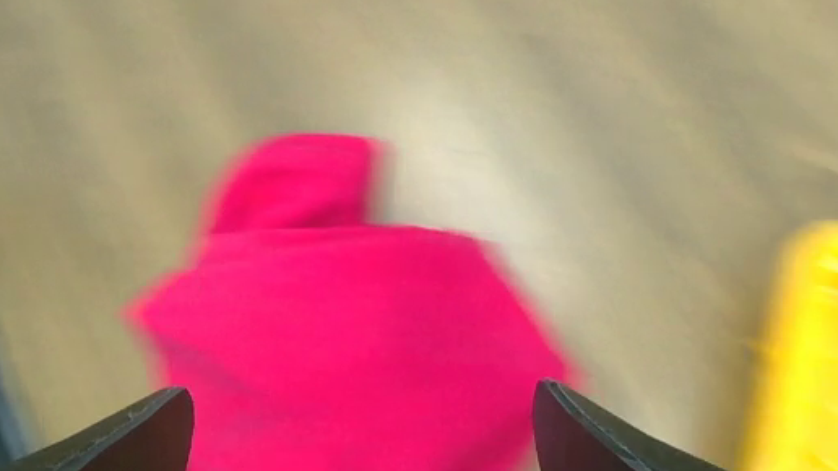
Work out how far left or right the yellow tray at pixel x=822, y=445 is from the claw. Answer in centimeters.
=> Right: 20.7 centimeters.
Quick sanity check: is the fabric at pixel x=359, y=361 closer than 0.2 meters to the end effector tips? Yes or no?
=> Yes.
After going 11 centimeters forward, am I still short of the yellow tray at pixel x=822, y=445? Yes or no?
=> No.
